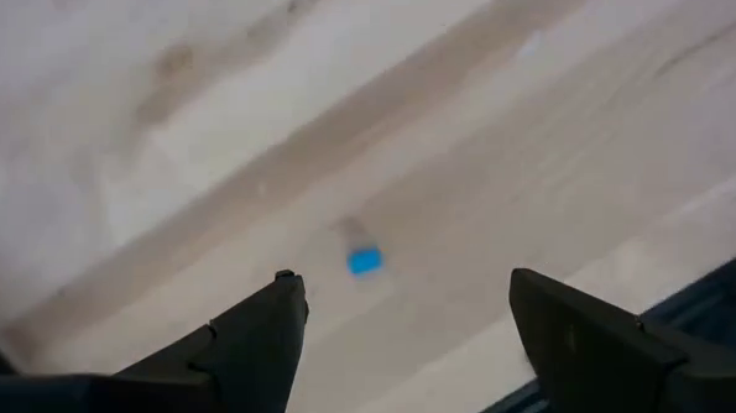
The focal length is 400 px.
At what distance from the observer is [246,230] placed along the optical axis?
0.645 feet

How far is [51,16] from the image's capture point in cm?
17.0

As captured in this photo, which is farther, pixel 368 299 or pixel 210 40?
pixel 368 299

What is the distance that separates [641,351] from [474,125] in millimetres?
150

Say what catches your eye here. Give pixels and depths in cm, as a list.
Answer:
- tiny blue block (365, 261): 20.4 cm

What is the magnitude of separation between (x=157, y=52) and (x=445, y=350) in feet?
0.677

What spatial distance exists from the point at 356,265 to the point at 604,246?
137mm

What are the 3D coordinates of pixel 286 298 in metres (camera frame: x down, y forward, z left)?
(0.020, 0.087, 0.018)

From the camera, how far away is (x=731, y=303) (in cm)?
22.4

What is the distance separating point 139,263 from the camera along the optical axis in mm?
194

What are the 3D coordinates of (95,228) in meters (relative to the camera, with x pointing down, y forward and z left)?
(0.010, 0.189, 0.129)

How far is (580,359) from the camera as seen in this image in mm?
75

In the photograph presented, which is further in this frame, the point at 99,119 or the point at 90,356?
the point at 90,356

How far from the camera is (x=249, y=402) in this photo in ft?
0.225

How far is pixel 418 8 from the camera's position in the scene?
7.23 inches

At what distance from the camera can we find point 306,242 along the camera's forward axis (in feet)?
0.659

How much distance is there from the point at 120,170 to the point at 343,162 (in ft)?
0.339
